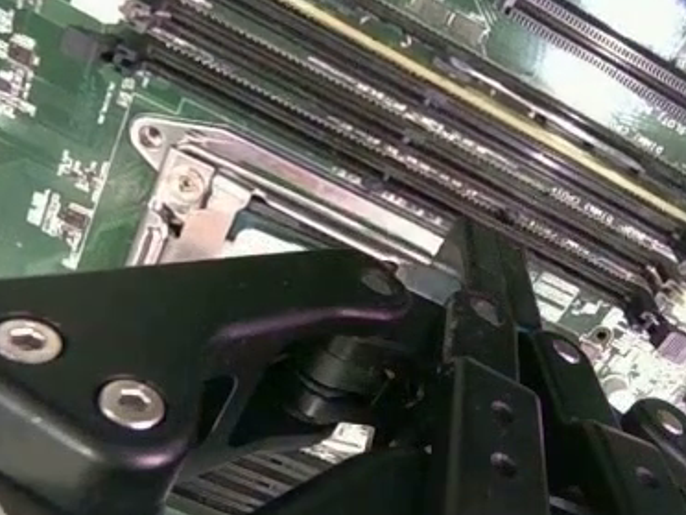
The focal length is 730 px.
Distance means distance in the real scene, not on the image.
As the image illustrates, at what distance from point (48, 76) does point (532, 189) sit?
0.12 meters

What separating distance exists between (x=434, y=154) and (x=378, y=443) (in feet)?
0.27

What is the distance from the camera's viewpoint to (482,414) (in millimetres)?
90

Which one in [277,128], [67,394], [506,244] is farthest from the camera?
[277,128]

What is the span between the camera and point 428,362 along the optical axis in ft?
0.38

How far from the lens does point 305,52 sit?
0.17 meters

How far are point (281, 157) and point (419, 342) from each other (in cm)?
7.9

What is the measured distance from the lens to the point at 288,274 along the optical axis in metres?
0.11

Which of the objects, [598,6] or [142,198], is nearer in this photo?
[598,6]

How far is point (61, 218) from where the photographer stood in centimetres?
19.7

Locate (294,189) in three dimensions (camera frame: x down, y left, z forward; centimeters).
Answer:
(-1.7, 1.2, 18.4)

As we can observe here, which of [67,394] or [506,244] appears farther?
[506,244]

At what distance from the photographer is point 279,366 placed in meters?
0.11

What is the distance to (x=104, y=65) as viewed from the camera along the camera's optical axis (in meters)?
0.16

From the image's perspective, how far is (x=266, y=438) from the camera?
0.11 metres

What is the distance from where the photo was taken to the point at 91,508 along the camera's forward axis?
7.1 cm

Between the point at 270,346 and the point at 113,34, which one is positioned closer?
the point at 270,346

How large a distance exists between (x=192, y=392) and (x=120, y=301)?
0.052ft

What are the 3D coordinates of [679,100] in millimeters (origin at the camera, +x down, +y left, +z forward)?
(-35, -74, 156)

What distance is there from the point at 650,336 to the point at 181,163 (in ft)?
0.40

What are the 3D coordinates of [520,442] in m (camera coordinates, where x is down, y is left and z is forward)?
(0.023, -0.022, 0.088)

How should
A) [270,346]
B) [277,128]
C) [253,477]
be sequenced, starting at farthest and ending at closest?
[253,477]
[277,128]
[270,346]

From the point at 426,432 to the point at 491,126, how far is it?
9.7cm
